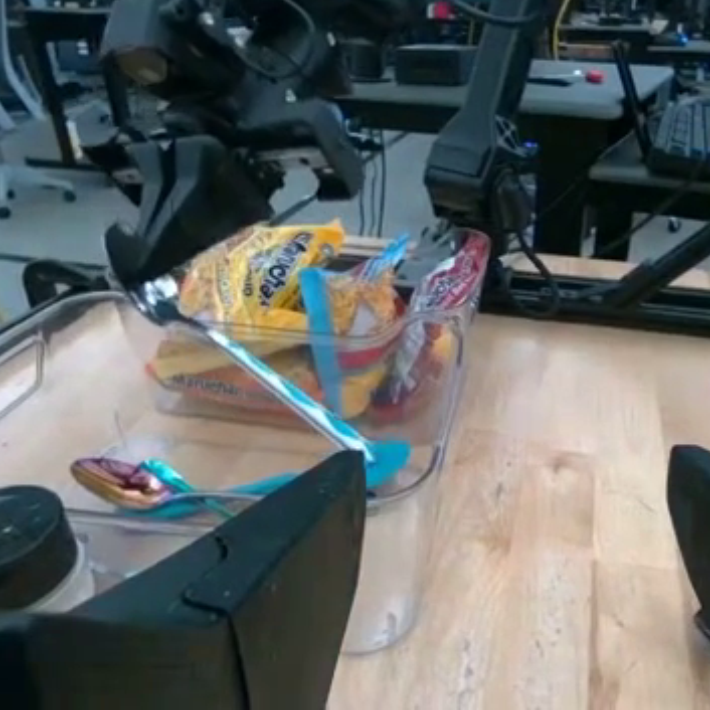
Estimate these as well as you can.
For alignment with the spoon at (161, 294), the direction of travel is left.
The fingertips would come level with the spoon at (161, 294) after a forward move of 26.1 cm.
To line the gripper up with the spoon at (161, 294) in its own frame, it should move 17.5 cm left and 3.8 cm down.
